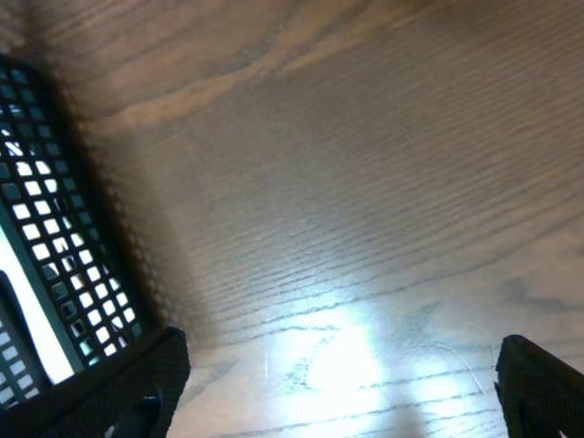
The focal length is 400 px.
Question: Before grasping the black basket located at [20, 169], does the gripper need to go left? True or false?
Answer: true

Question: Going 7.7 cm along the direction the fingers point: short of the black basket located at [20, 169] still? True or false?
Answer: true

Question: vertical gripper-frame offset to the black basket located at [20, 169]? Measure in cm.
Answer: up by 0.3

